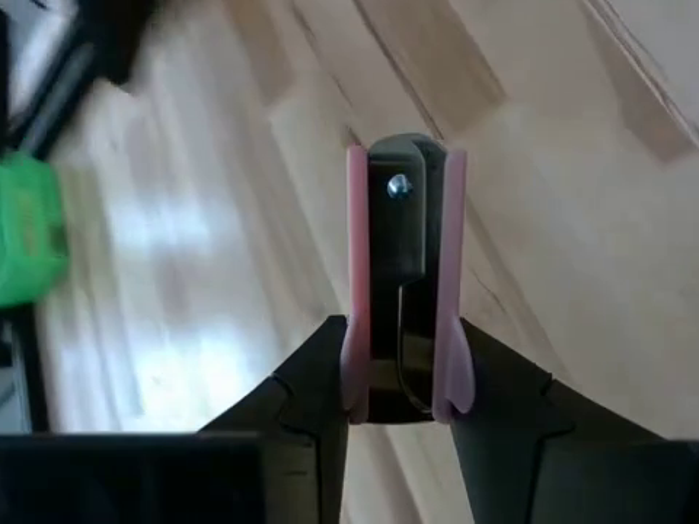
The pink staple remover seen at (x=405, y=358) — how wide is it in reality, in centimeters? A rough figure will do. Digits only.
2
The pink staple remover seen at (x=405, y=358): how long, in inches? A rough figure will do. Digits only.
2
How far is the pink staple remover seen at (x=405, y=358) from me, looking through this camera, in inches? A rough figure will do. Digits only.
3
